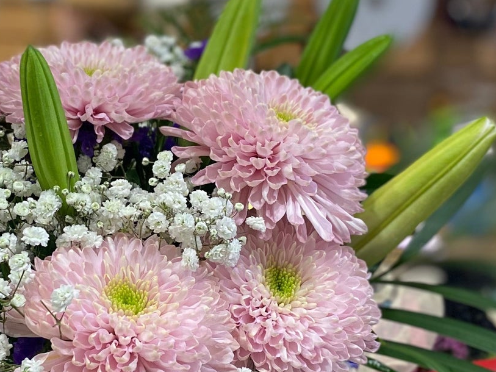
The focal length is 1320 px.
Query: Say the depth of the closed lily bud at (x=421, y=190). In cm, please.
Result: 66.1 centimeters.
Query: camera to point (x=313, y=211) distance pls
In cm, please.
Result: 59.9 centimeters.
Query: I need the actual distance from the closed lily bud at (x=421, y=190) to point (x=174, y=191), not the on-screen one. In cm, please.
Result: 14.4 centimeters.
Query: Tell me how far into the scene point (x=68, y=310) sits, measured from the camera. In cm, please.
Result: 55.8 centimeters.
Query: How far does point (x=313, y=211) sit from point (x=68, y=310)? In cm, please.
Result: 12.5 centimeters.
